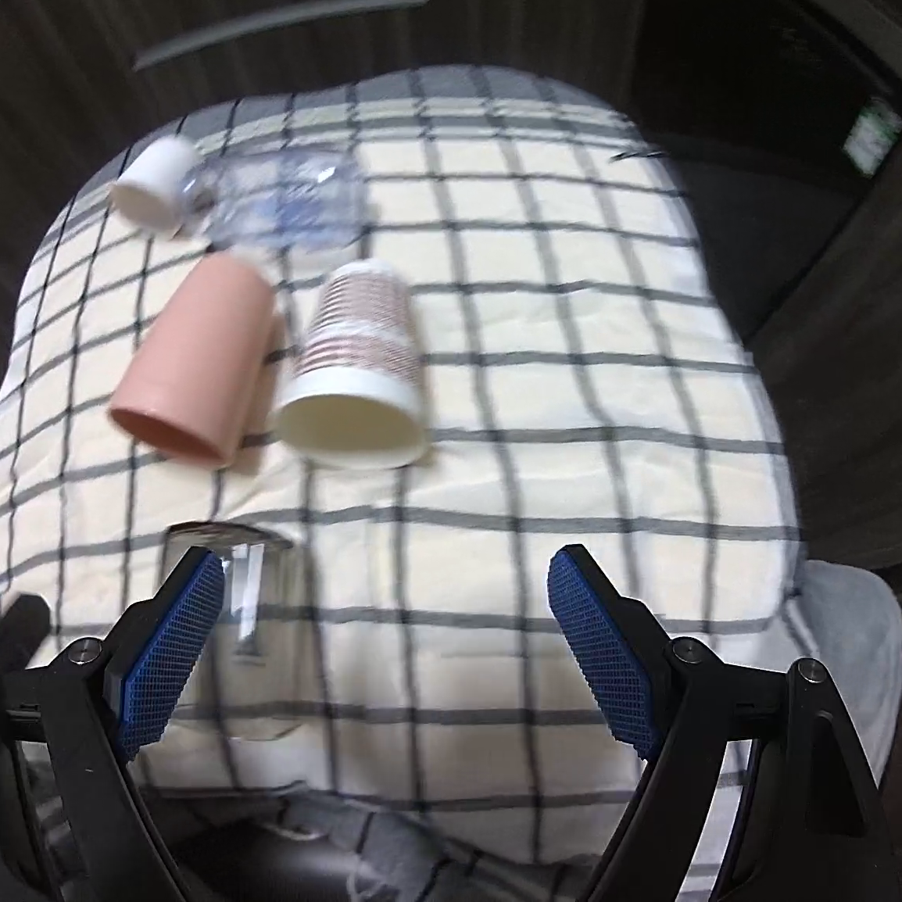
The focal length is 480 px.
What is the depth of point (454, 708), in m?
0.202
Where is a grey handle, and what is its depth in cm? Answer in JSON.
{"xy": [284, 19], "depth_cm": 63.0}
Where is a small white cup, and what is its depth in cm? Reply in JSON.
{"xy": [152, 184], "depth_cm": 28.5}
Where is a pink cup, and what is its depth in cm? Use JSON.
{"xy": [203, 363], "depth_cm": 21.9}
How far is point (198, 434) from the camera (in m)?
0.209
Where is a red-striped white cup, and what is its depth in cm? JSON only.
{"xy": [359, 375], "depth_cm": 19.6}
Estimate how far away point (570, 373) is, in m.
0.255
